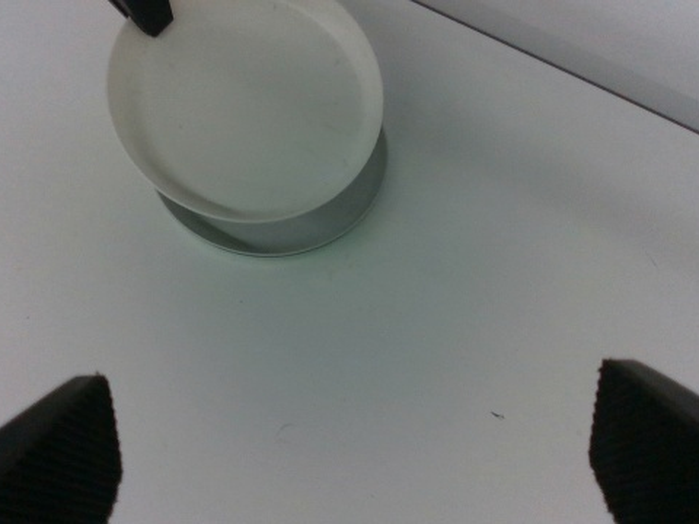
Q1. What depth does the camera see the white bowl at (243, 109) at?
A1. Relative to the camera, the white bowl at (243, 109) sits at a depth of 18.0 inches.

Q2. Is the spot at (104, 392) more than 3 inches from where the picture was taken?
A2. Yep

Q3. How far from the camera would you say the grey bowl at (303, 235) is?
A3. The estimated depth of the grey bowl at (303, 235) from the camera is 19.5 inches.

